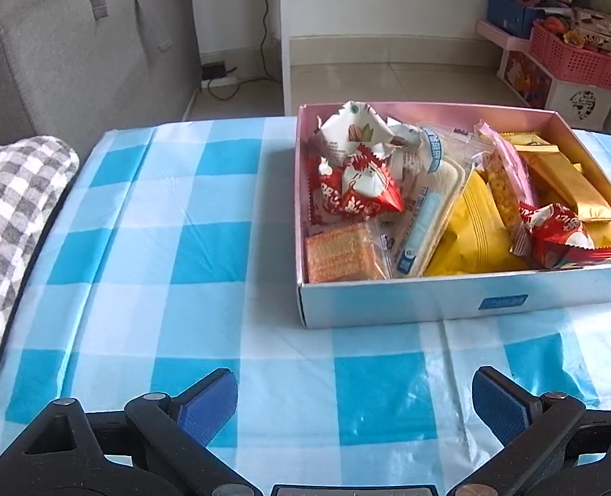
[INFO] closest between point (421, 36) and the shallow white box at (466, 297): the shallow white box at (466, 297)
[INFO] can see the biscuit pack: yes
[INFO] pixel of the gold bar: (570, 184)
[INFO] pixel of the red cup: not in view
